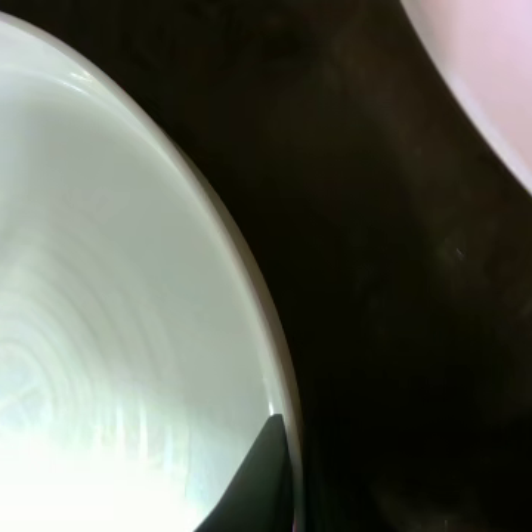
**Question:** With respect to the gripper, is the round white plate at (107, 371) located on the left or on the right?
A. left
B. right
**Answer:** A. left

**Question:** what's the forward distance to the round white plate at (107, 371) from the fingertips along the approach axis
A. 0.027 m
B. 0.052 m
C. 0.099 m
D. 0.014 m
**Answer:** A. 0.027 m

